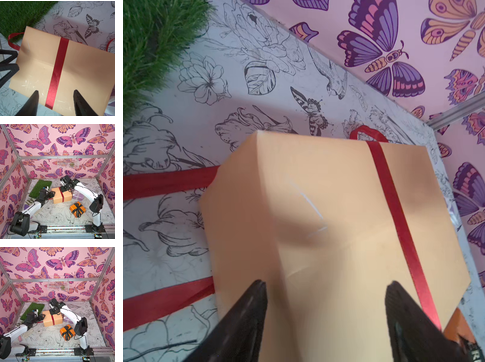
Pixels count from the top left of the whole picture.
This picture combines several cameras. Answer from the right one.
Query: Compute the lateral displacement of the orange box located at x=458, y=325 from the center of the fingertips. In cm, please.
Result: right 18.3 centimeters
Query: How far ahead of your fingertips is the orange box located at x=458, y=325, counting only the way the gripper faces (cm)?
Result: 10.4 centimeters
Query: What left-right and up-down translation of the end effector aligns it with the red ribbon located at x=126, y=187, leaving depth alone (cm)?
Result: left 16.6 centimeters; up 0.5 centimeters
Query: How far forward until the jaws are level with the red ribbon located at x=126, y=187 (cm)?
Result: 8.4 centimeters
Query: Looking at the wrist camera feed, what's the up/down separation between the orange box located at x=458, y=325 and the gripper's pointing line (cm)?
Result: down 21.5 centimeters
